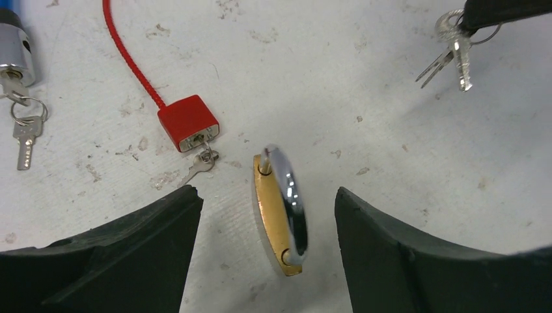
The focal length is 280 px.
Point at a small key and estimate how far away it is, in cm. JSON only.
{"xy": [27, 132], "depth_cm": 20.2}
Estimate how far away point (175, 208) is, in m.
0.114
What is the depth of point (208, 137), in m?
0.206
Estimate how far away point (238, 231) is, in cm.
19.4
